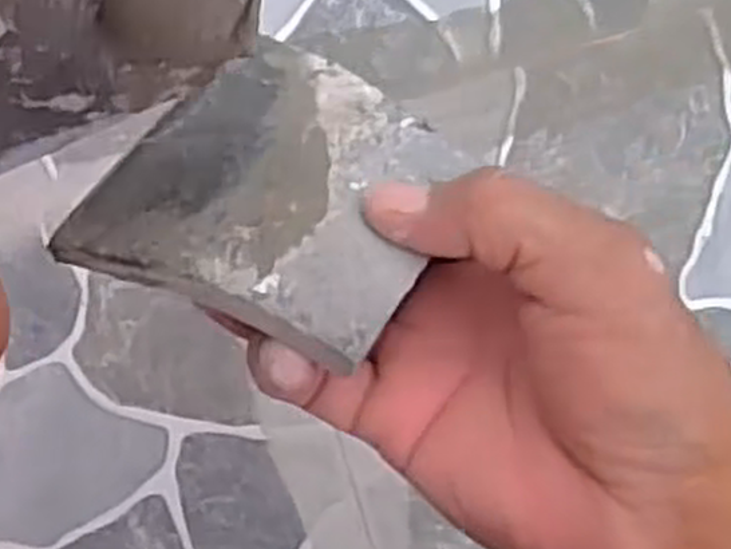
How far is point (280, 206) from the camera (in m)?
0.27
